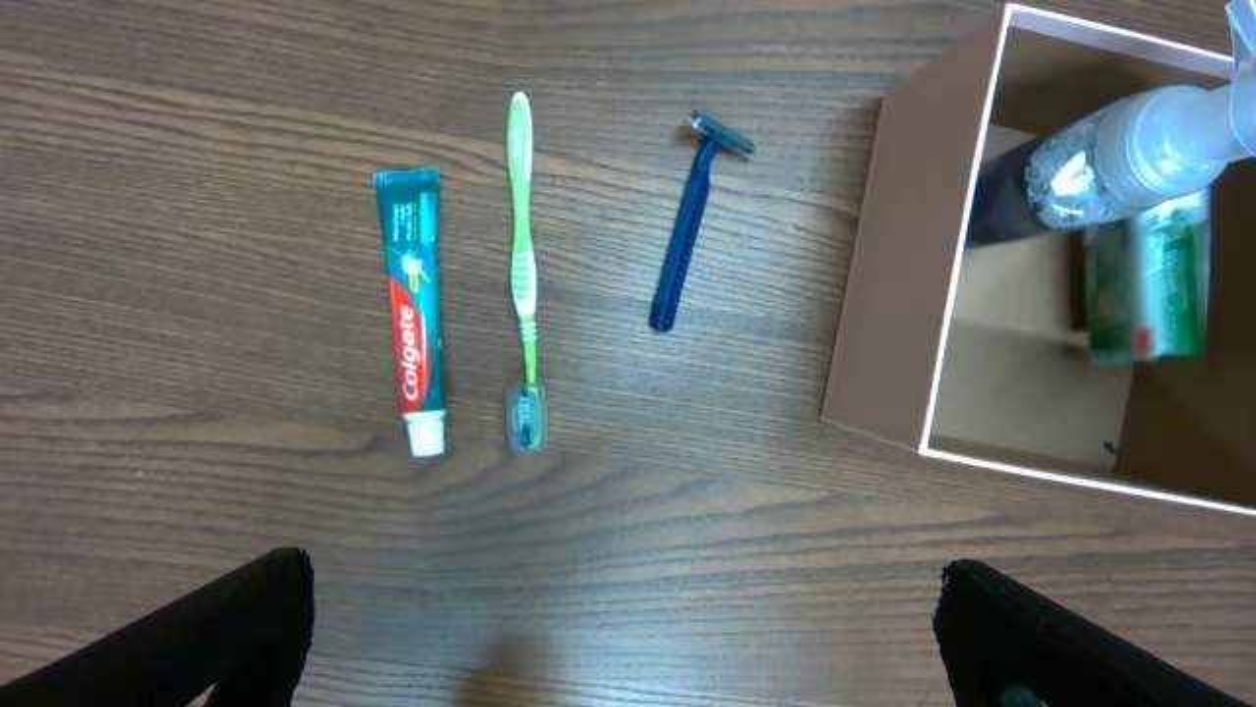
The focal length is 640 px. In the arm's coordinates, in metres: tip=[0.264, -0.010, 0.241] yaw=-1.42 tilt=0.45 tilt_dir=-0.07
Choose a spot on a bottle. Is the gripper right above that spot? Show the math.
Bottle: at (1152, 146)
Spot straight below the gripper: (578, 409)
Offset right in the picture ≈ 0.205 m
Offset up in the picture ≈ 0.111 m
Picture right, in the arm's axes = (cos(yaw), sin(yaw)) = (cos(-1.42), sin(-1.42)) = (0.150, -0.989)
Picture up, in the arm's axes = (-sin(yaw), cos(yaw)) = (0.989, 0.150)
Move = offset right × picture right + offset up × picture up = 0.205 × (0.150, -0.989) + 0.111 × (0.989, 0.150) = (0.141, -0.186) m
Target = tip + move = (0.264, -0.010) + (0.141, -0.186) = (0.405, -0.196) m
Distance to move = √(0.141² + (-0.186)²) = 0.233 m
Lined up (within 0.02 m)? 0.233 ≥ 0.02, so no
